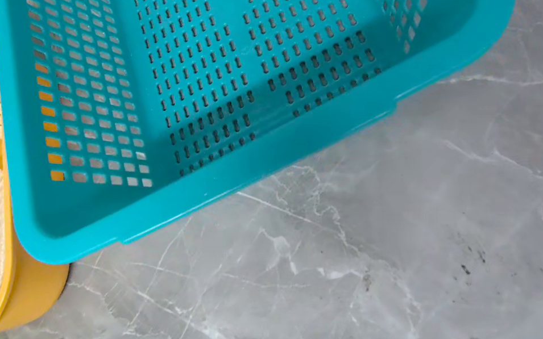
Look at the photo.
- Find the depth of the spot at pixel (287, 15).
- Maybe 0.292 metres.
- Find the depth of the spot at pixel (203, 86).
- Maybe 0.305 metres.
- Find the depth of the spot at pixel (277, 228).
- Maybe 0.270 metres.
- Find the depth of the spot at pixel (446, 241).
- Maybe 0.237 metres.
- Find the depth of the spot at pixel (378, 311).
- Maybe 0.242 metres.
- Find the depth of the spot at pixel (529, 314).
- Maybe 0.219 metres.
